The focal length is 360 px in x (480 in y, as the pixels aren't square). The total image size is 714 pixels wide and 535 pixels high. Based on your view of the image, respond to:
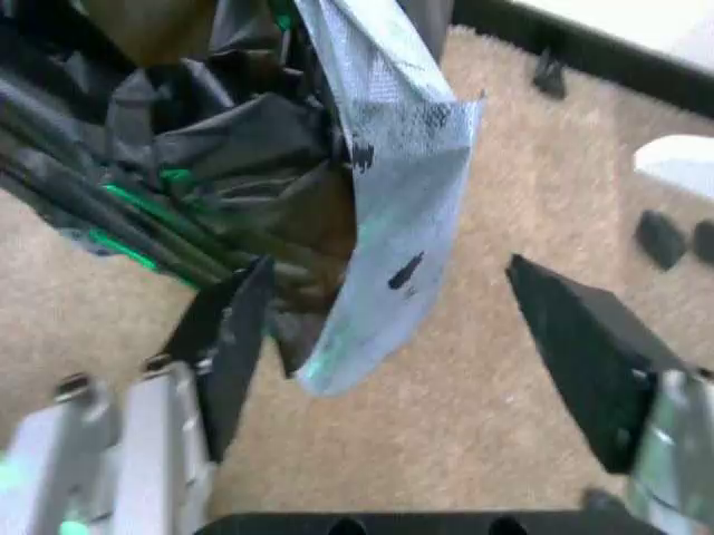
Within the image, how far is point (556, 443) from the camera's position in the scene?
38.8 cm

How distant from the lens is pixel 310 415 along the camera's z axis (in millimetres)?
376

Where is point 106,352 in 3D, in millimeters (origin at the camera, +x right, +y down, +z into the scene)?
(-258, 65, 375)

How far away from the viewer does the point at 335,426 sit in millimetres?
375

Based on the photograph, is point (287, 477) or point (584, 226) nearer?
point (287, 477)

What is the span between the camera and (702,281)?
1.520 feet

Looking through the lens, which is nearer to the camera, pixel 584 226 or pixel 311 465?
pixel 311 465

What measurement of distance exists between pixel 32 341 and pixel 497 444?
1.615ft

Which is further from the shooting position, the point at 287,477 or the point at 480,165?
the point at 480,165

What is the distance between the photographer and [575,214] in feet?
1.559

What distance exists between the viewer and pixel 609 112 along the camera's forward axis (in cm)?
53.2

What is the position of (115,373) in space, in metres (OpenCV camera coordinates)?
(-0.245, 0.080, 0.370)

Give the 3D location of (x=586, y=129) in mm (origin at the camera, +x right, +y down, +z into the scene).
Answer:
(337, -153, 518)

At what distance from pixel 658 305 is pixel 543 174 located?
0.185 metres

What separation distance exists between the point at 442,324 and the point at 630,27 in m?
0.413

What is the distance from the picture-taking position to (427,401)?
389mm

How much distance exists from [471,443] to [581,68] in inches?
18.04

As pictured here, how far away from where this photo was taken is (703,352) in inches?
17.08

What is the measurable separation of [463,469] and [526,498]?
6.7 cm

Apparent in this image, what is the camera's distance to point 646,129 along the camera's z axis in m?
0.529

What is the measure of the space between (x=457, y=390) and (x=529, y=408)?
0.081 m
